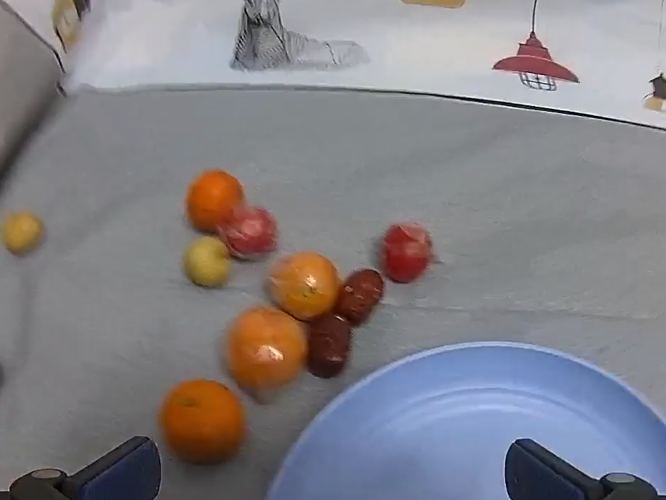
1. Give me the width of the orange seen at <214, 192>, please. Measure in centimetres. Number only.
3.8
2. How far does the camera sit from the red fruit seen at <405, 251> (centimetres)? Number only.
30.2
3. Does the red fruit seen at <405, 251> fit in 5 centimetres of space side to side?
Yep
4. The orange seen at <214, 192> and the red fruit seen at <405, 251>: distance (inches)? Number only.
4.7
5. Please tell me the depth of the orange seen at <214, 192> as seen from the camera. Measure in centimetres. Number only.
31.0
